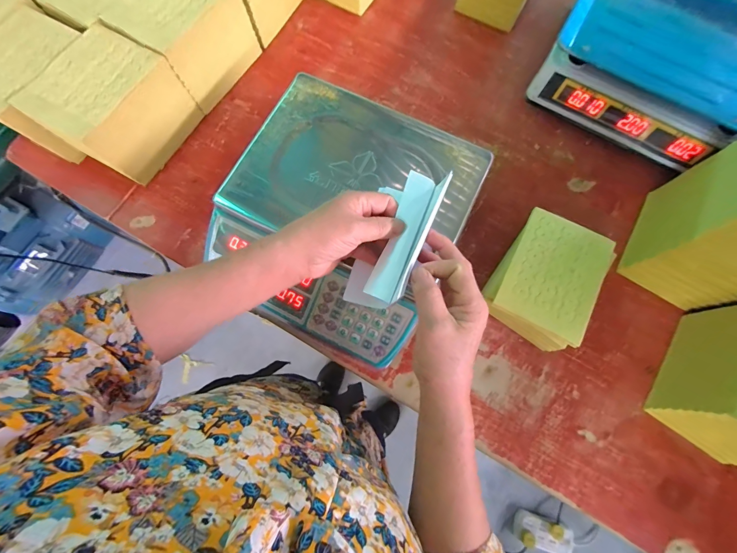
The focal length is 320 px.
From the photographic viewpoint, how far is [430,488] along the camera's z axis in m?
0.298

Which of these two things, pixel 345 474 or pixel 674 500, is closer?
pixel 345 474

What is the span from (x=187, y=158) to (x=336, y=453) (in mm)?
508

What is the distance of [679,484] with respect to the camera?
1.374ft

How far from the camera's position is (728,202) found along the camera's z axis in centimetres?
36.4

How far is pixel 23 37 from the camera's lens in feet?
1.436

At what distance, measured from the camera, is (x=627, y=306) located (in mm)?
470

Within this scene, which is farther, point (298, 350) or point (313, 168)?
point (298, 350)

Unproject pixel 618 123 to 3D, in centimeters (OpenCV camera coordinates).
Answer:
(39.9, -24.4, 50.6)

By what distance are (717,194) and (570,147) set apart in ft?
0.699

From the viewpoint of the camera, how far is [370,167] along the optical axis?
0.415 meters

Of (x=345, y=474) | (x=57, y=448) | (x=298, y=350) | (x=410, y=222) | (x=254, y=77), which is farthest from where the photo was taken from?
(x=298, y=350)

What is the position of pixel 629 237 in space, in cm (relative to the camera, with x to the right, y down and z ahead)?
(41.5, -6.2, 50.3)

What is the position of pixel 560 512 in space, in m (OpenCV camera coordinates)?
(0.706, 0.867, 1.163)

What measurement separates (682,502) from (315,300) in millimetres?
548

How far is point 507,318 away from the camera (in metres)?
0.417

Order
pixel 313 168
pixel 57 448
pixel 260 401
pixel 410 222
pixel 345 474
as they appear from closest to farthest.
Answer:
pixel 57 448, pixel 345 474, pixel 260 401, pixel 410 222, pixel 313 168

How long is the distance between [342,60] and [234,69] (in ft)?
0.626

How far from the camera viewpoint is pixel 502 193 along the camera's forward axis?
518 mm

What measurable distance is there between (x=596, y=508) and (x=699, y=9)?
74.8 cm

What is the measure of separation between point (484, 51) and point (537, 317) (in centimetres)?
50.2

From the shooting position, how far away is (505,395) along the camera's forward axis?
0.442 metres

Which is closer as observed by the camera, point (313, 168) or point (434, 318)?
point (434, 318)
